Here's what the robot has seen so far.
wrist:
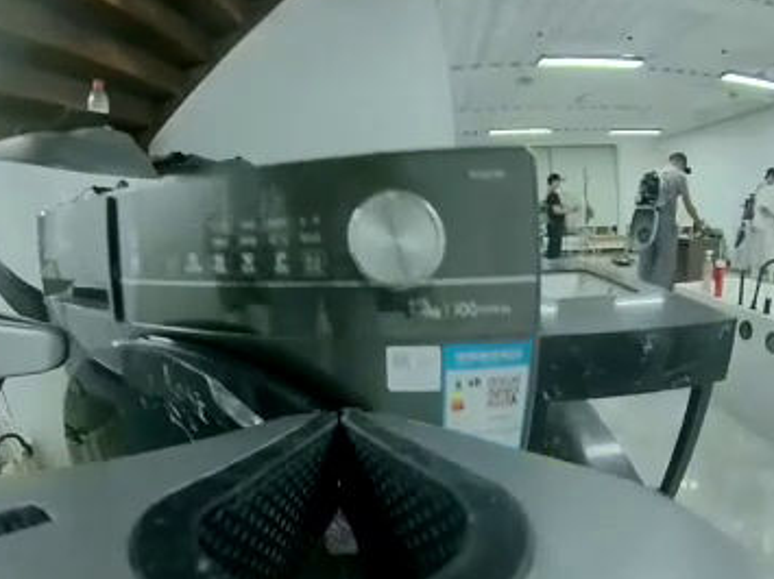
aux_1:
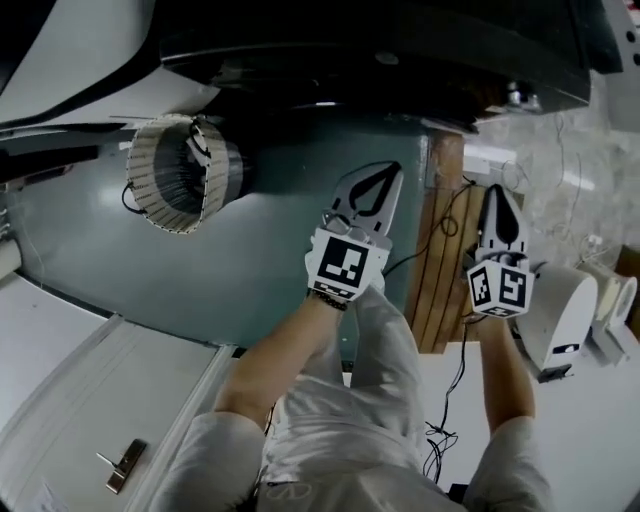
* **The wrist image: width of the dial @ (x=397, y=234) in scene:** 2.6 inches
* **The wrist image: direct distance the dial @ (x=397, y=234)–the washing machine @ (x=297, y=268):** 3.2 inches
